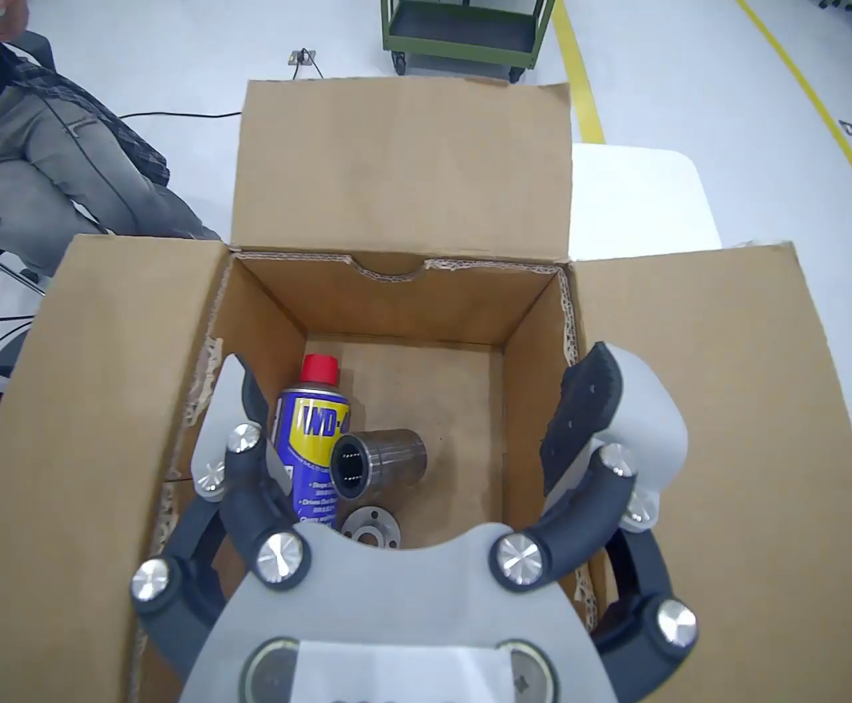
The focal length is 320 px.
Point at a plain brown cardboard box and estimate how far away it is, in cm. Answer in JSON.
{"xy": [399, 165], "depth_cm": 20.7}
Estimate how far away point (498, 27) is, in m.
1.230
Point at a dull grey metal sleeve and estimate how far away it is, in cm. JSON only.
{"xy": [382, 458], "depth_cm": 23.9}
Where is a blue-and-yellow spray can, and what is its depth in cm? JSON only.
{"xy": [311, 431], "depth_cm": 25.4}
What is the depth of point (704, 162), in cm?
119.6
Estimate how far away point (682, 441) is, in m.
0.071
